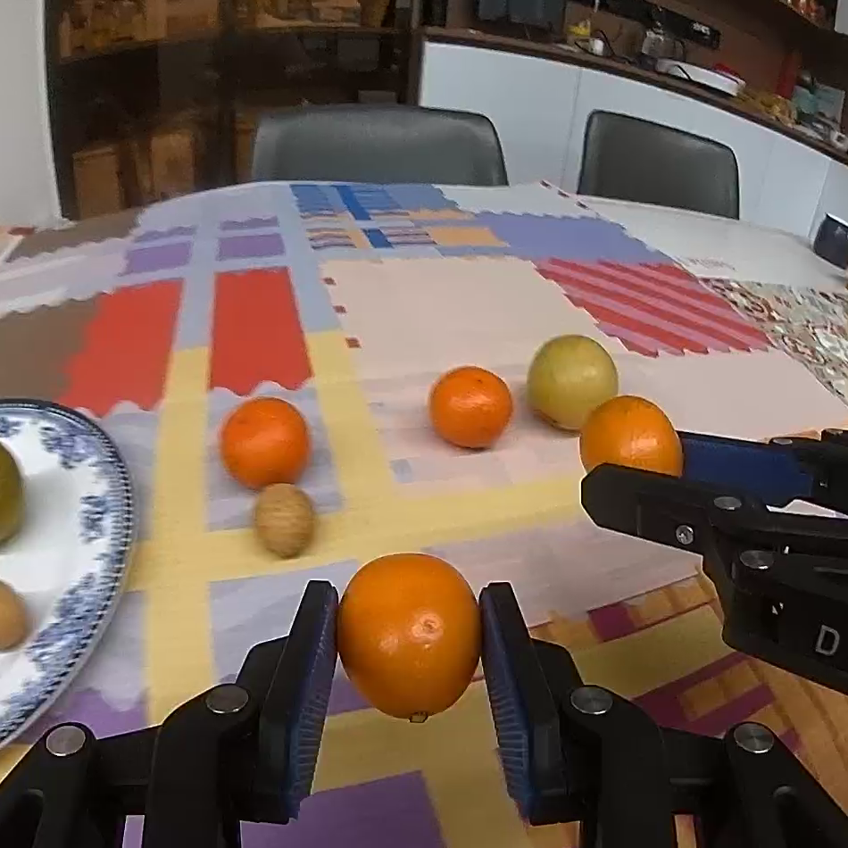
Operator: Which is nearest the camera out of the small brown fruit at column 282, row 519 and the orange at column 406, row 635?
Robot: The orange.
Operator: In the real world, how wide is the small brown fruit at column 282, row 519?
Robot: Around 2.4 centimeters.
